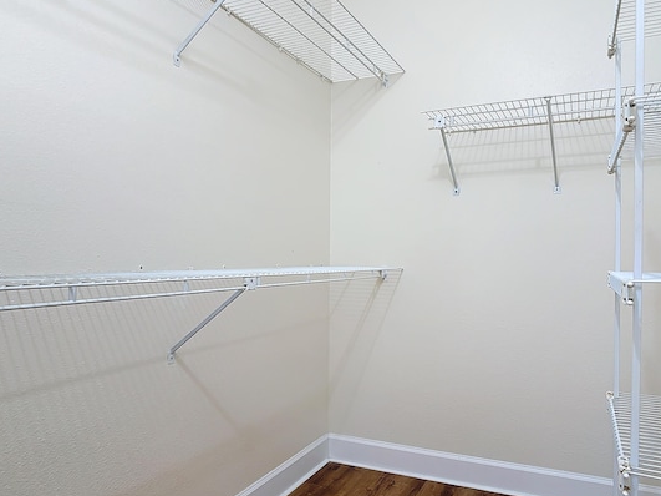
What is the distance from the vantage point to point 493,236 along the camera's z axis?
2178 millimetres

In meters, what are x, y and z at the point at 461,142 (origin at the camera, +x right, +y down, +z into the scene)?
(0.65, -0.52, 2.26)

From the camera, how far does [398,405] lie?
237 centimetres

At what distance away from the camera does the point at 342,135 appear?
8.41ft

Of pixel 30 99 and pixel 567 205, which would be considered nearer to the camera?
pixel 30 99

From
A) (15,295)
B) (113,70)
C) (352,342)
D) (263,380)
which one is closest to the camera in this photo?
(15,295)

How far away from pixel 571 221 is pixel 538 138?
0.41 m

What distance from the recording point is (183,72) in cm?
163

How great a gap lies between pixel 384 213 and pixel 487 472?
4.46 feet

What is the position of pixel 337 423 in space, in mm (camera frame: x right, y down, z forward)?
(44, 954, 2520)

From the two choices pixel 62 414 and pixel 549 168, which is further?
pixel 549 168

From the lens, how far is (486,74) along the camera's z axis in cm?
220

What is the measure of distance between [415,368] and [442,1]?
1.85 m

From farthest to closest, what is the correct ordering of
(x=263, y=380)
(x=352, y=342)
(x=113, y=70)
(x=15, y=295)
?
(x=352, y=342), (x=263, y=380), (x=113, y=70), (x=15, y=295)

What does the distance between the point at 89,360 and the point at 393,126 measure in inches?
69.5

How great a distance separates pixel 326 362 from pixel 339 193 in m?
0.93

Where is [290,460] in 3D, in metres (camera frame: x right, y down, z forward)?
(-0.18, 1.00, 2.19)

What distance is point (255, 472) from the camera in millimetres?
1966

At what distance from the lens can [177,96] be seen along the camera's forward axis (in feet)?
5.27

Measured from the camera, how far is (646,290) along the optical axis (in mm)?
1876

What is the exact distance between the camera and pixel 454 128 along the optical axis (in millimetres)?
2261

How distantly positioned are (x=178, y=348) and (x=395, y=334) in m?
1.17
